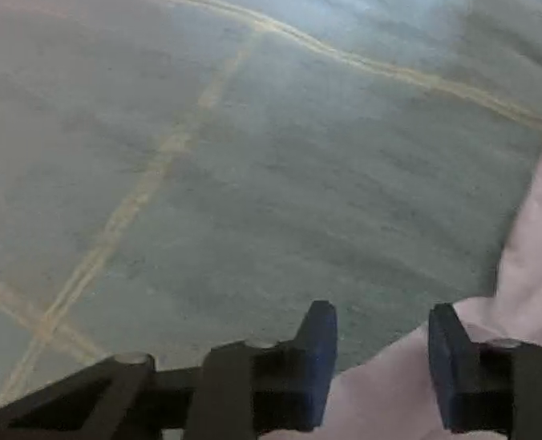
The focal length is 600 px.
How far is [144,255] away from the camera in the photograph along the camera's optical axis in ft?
0.67

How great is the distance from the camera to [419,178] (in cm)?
21.6

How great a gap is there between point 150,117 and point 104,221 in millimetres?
48

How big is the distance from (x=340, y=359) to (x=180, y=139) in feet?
0.34

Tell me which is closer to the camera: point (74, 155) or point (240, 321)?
point (240, 321)

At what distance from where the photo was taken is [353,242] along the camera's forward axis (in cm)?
20.3

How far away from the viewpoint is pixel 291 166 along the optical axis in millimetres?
220

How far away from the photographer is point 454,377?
101mm

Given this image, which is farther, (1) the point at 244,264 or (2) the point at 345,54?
(2) the point at 345,54

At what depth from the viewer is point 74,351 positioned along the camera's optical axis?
18.6 cm

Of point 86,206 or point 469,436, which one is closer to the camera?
point 469,436

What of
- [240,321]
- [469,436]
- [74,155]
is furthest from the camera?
[74,155]

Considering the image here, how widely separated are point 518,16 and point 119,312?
0.22m

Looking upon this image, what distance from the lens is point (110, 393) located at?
0.299ft

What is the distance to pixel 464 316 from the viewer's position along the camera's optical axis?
0.18 meters

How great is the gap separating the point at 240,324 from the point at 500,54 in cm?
16.6

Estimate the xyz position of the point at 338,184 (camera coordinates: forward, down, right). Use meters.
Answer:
(0.216, -0.013, 0.024)

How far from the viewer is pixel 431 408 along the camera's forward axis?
6.53 inches

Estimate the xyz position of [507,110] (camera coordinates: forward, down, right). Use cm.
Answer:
(23.1, -4.5, 9.6)

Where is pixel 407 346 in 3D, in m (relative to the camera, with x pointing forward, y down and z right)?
(0.175, 0.038, 0.040)

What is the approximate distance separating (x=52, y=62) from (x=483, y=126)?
0.613 feet

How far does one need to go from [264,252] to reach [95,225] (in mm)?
61

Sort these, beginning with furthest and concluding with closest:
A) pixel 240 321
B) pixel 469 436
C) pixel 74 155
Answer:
pixel 74 155, pixel 240 321, pixel 469 436
